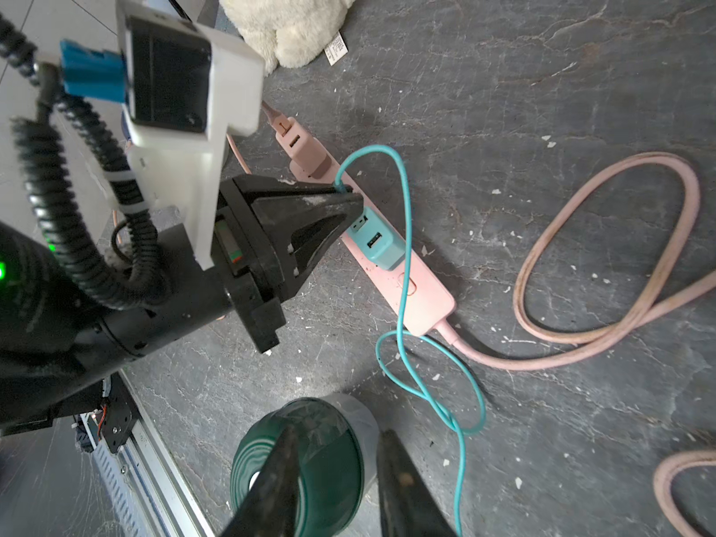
Input: What's the distance from my viewpoint to the pink power strip? Tell me briefly.
Output: Somewhere near 24 centimeters.
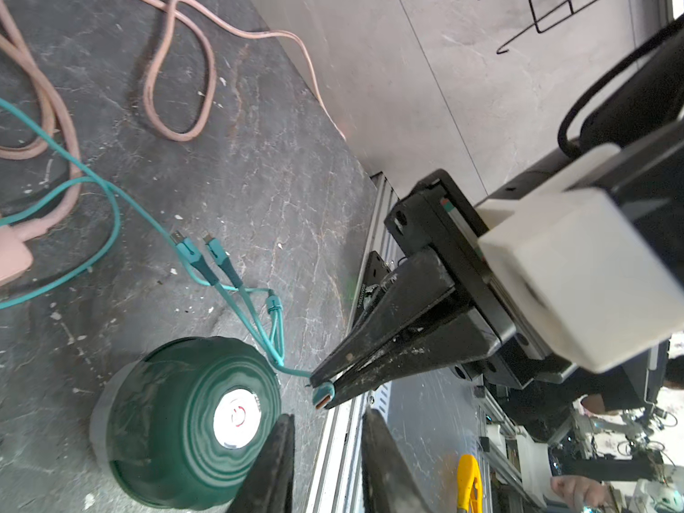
Input: What's the distance from my viewpoint to the pale pink power strip? Tell me briefly.
Output: Somewhere near 17 centimeters.
